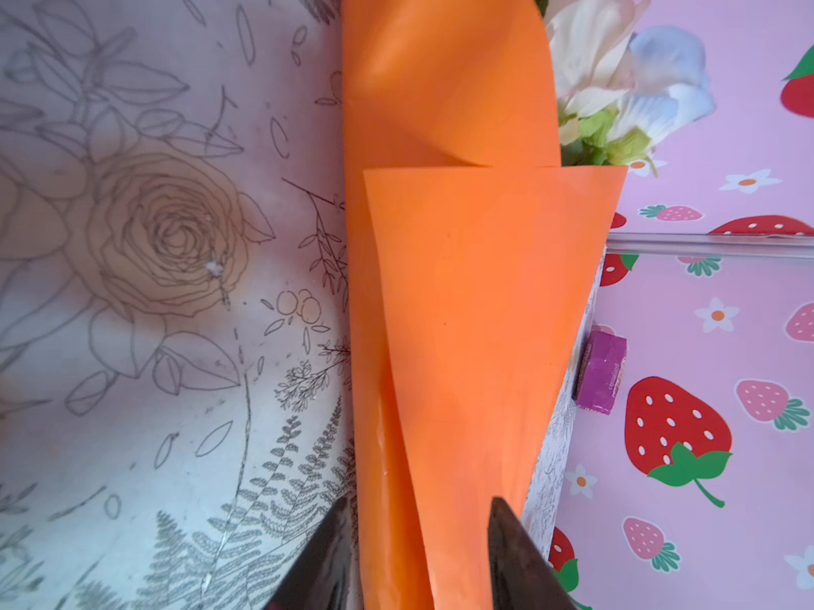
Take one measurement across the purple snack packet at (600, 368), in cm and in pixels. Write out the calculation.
True size: about 12.9 cm
Edges: (590, 409), (609, 334)
Size in pixels = sqrt((609 - 590)^2 + (409 - 334)^2) = 77 px
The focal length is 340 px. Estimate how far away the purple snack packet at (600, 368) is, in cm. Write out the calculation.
Distance = focal length * true size / size in pixels = 340 * 12.9 / 77 = 57.0 cm
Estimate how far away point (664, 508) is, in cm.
63.0
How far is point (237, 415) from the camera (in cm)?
11.1
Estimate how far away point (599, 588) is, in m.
0.668
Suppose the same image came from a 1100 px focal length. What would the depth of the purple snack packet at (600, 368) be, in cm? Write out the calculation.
Distance = focal length * true size / size in pixels = 1100 * 12.9 / 77 = 184.3 cm
